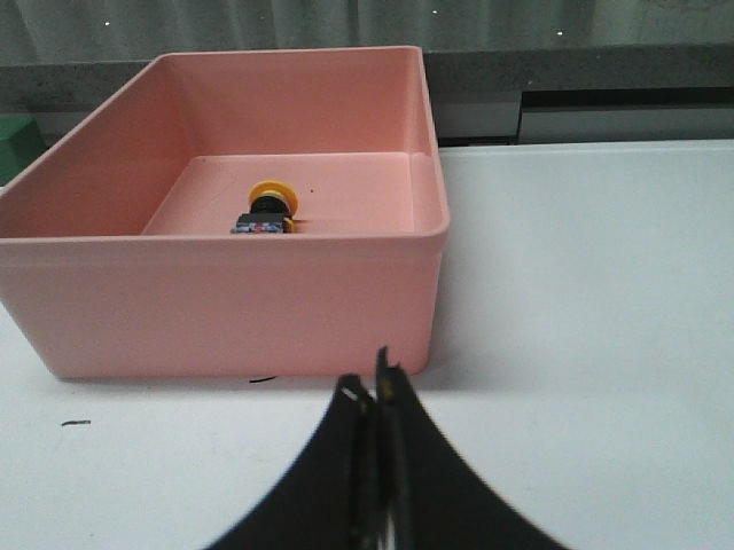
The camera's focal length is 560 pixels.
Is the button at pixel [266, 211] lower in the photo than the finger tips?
No.
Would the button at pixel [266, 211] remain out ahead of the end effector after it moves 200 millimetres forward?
Yes.
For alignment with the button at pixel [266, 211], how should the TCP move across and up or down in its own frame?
Left 78 millimetres; down 42 millimetres.
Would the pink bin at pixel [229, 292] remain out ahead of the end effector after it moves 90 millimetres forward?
Yes.
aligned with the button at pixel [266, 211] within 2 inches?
No.
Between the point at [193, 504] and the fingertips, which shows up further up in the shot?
The fingertips.
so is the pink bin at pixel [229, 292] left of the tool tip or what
Yes.
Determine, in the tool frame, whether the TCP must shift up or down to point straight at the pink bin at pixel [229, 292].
Down.
